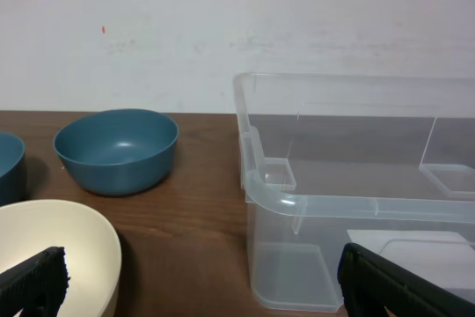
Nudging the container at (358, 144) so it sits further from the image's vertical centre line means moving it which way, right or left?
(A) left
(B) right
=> (B) right
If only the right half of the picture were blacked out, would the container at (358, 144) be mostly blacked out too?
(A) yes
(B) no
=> (A) yes
